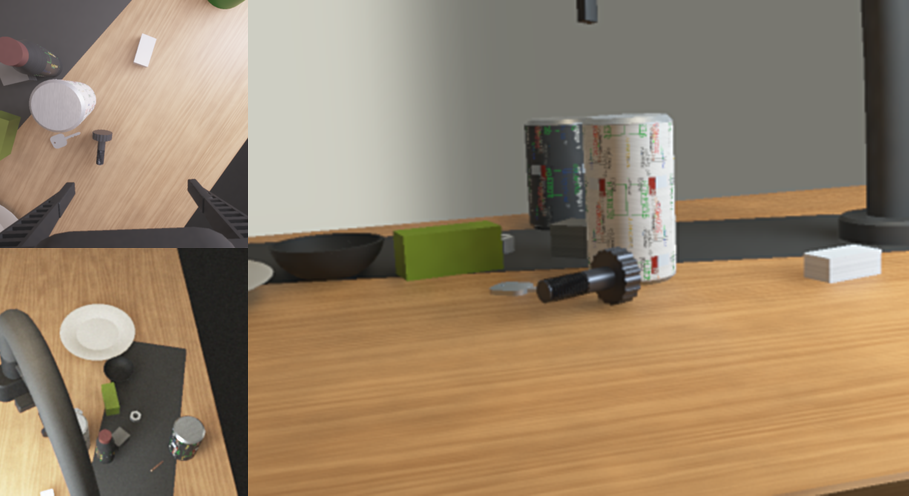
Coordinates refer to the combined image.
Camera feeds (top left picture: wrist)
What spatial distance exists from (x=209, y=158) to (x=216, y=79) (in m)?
0.180

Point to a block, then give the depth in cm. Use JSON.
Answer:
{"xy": [144, 50], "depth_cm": 28.6}

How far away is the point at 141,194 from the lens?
0.374 metres

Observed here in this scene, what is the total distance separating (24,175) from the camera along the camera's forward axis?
0.347 metres

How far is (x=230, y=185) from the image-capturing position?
138.1 cm

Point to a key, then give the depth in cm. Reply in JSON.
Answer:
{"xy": [61, 139], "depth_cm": 33.0}

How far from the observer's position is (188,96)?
0.326 m

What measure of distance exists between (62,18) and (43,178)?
315mm

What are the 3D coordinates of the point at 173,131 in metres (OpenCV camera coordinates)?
(0.109, 0.017, 0.342)

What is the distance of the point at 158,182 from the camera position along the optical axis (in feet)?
1.211

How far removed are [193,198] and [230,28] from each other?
33.9 centimetres

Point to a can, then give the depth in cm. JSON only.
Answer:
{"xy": [61, 104], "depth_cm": 19.8}

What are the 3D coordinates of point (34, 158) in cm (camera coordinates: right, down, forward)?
(-18.2, 7.1, 34.0)

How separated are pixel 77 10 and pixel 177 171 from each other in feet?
1.252

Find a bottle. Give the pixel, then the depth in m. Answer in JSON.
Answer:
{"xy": [27, 57], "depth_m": 0.198}

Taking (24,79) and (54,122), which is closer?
(54,122)

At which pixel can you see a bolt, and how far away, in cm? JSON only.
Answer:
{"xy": [102, 138], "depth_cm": 29.9}

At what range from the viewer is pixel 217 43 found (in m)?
0.305

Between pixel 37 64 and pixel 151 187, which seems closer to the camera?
pixel 37 64

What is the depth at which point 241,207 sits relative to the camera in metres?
1.446

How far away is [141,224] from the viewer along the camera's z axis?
39.3 cm

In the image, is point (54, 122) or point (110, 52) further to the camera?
point (110, 52)
